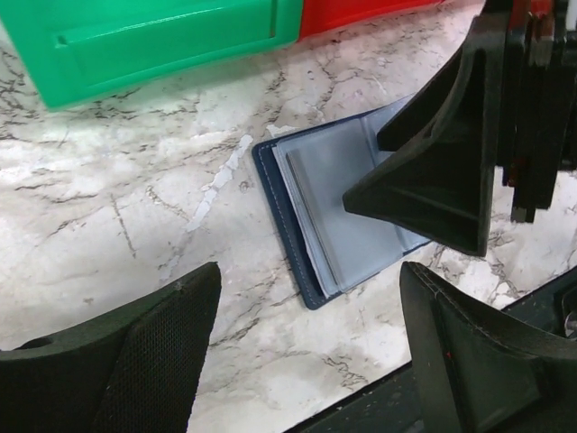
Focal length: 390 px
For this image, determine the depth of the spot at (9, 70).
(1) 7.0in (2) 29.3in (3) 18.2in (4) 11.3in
1
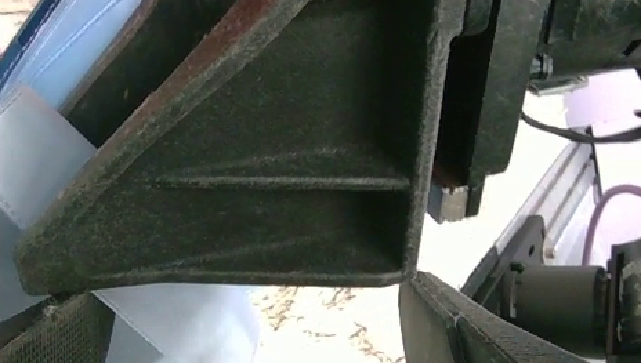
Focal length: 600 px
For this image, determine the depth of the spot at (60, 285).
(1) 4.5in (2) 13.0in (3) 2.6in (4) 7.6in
1
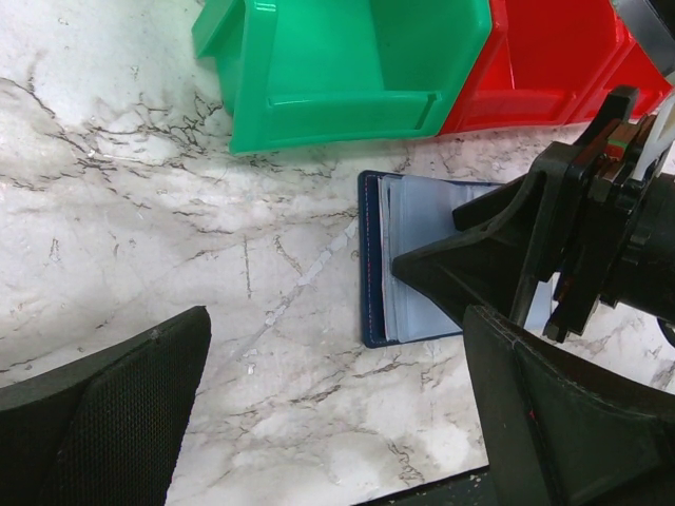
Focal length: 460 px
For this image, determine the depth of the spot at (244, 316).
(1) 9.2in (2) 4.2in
1
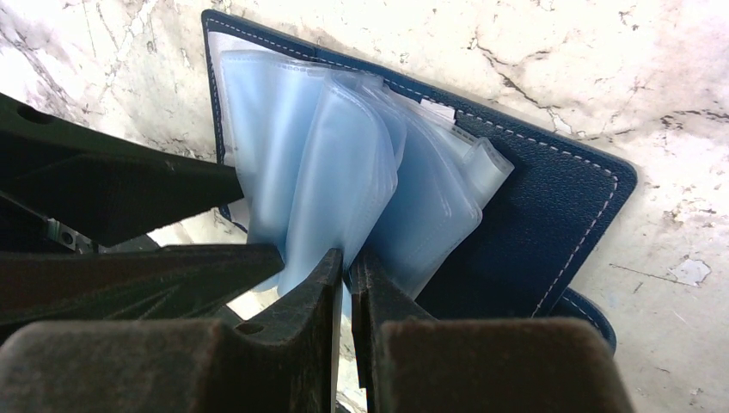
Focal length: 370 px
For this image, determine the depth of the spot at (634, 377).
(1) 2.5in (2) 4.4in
2
